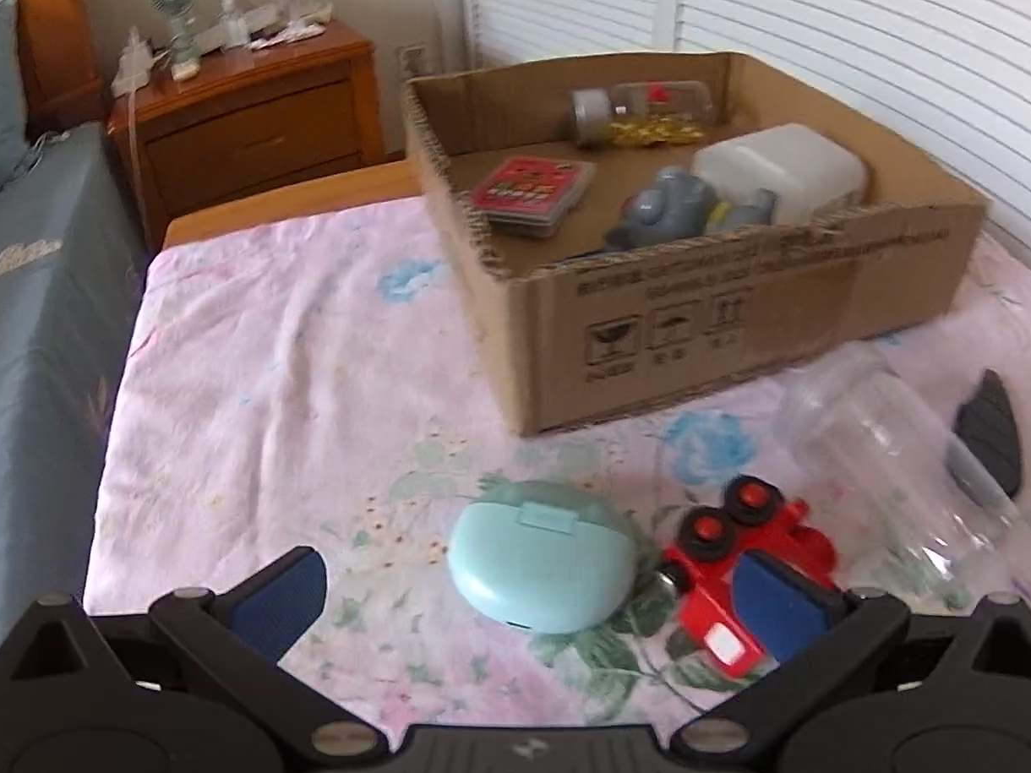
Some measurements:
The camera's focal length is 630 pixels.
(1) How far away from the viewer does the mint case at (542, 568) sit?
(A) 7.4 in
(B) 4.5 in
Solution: A
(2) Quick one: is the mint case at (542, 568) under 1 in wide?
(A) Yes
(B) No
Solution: B
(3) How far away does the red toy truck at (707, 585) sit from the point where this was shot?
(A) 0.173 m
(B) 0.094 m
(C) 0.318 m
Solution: A
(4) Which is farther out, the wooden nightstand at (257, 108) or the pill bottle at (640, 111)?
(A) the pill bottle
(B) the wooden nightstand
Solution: B
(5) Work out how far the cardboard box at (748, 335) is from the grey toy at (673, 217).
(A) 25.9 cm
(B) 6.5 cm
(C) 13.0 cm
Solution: B
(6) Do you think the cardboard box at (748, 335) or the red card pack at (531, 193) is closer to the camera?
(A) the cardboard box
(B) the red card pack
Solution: A
